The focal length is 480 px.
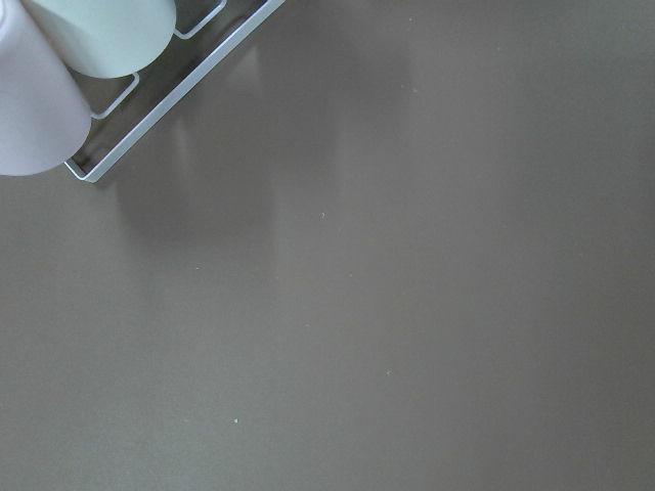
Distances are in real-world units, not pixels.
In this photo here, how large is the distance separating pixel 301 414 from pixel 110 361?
158mm

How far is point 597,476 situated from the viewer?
1.113 feet

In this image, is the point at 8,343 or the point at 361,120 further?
the point at 8,343

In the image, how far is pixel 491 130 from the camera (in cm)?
34.9

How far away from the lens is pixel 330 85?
36.1cm

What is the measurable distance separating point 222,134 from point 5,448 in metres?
0.31

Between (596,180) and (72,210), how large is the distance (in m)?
0.40

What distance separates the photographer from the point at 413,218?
35.4 cm

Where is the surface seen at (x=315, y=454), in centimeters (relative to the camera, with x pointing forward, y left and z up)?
(36.0, 0.9, -15.6)

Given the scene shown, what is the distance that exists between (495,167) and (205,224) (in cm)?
22.3

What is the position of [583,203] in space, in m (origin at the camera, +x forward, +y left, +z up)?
(0.342, -0.184, 0.033)

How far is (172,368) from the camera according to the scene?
1.220ft

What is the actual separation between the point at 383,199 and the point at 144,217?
0.19 meters

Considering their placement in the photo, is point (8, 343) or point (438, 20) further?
point (8, 343)

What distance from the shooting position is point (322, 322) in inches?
14.19

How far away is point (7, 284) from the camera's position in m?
0.39

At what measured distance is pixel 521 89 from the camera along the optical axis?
0.35 metres

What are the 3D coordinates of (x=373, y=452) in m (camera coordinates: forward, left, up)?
(0.356, -0.034, -0.153)

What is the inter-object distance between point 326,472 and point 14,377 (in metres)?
0.26

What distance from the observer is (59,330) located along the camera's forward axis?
0.38 m

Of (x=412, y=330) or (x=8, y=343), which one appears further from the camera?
(x=8, y=343)
